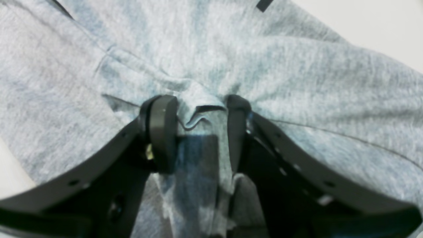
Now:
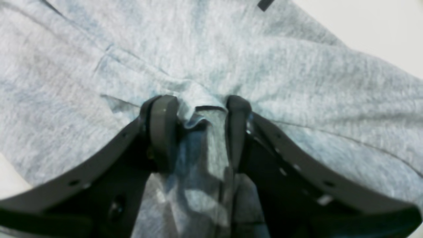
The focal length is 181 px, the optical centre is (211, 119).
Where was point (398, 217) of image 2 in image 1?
on the gripper
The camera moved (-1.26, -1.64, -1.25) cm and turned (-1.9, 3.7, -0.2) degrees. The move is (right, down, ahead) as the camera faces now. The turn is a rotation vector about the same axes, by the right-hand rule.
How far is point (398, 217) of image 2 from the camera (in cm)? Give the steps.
Same point in image 1: it moves with the camera, so can't triangulate
Depth by eye ≈ 3.9 cm
